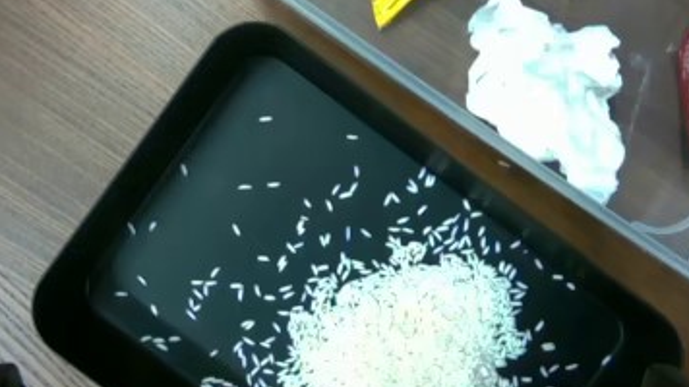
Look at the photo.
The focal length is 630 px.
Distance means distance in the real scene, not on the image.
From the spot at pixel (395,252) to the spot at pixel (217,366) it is 114 mm.
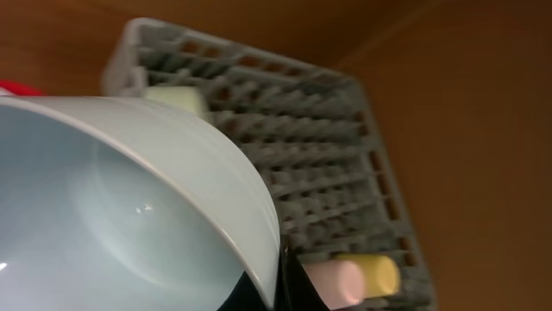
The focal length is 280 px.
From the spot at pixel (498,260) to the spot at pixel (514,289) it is 49 mm.
